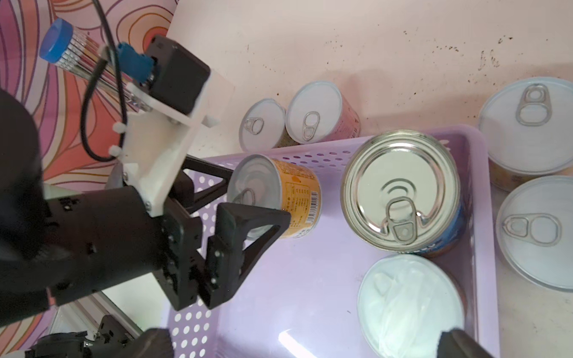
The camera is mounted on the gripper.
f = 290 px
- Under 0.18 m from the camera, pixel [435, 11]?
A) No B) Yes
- A
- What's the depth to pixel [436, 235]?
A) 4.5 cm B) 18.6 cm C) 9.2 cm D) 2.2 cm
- B
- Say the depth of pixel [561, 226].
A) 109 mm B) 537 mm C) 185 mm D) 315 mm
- C
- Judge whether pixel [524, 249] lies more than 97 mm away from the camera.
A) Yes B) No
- A
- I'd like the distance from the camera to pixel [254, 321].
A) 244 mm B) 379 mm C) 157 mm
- B
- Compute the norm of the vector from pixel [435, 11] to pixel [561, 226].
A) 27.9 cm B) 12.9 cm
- A
